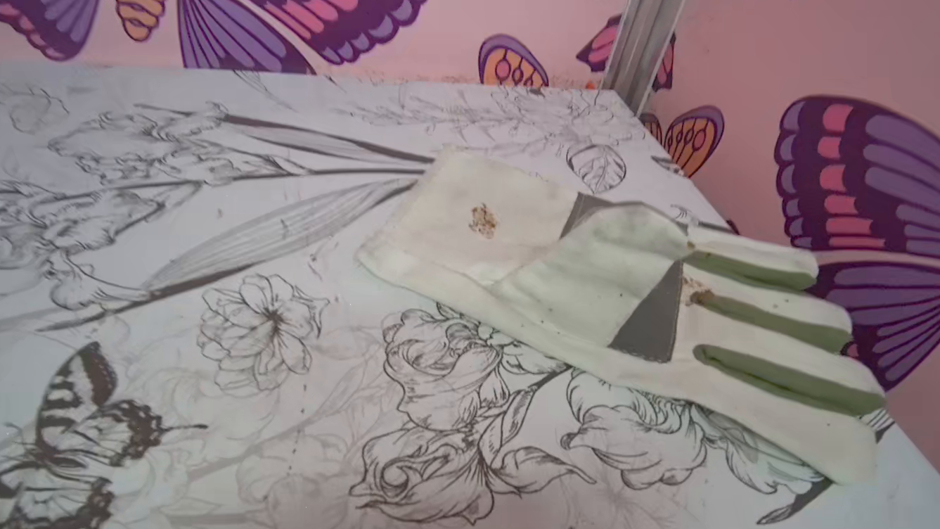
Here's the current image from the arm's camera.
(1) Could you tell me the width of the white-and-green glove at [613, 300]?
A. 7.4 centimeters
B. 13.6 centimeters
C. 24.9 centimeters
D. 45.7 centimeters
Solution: A
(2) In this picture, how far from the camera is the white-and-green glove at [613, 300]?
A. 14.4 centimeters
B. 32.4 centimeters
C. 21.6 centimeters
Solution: C
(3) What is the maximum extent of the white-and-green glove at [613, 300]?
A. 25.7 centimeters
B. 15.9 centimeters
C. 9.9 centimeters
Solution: A
